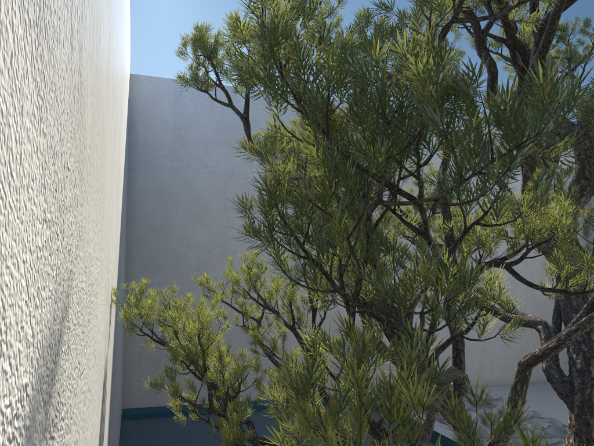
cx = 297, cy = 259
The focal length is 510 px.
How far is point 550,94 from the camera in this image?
0.42 meters

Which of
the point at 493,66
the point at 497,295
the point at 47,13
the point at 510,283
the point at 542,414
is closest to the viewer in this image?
the point at 47,13

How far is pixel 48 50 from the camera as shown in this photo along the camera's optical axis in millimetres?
403

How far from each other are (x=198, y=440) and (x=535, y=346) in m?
3.72

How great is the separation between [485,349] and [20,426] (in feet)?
17.7

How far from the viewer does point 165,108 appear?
14.2 ft

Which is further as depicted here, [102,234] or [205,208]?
[205,208]

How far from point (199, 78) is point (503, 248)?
438 cm

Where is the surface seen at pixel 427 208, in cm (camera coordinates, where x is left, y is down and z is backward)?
(-66, -26, -261)

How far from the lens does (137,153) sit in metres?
4.26

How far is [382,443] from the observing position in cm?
51

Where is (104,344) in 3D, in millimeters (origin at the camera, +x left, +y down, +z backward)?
(486, 213, -1293)

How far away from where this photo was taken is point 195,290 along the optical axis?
14.3 ft

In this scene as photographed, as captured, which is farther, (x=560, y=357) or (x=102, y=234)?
(x=560, y=357)

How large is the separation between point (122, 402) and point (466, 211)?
404 centimetres

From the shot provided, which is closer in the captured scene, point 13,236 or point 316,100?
point 13,236

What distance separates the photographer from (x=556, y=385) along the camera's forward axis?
1.93 meters

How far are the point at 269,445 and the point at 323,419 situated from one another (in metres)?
1.27

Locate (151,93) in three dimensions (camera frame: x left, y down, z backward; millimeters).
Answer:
(1219, -1400, -4305)

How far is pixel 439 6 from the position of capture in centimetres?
98

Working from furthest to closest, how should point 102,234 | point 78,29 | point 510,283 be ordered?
point 510,283
point 102,234
point 78,29

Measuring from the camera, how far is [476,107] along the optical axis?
513mm

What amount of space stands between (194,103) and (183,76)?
3.00 metres
